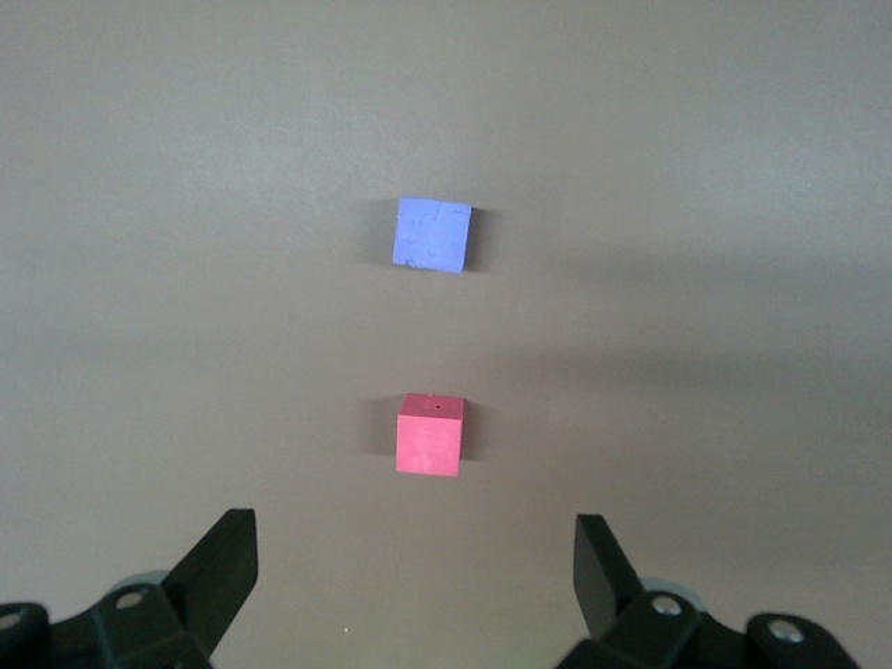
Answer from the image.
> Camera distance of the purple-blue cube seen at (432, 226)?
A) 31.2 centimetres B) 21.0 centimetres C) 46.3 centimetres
C) 46.3 centimetres
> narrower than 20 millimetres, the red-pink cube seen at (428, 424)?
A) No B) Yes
A) No
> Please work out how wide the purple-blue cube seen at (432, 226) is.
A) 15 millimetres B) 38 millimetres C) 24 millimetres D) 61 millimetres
D) 61 millimetres
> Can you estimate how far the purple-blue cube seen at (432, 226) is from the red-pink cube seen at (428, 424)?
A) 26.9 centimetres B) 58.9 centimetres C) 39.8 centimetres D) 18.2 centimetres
D) 18.2 centimetres
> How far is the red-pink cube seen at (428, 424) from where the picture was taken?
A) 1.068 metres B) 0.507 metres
B) 0.507 metres
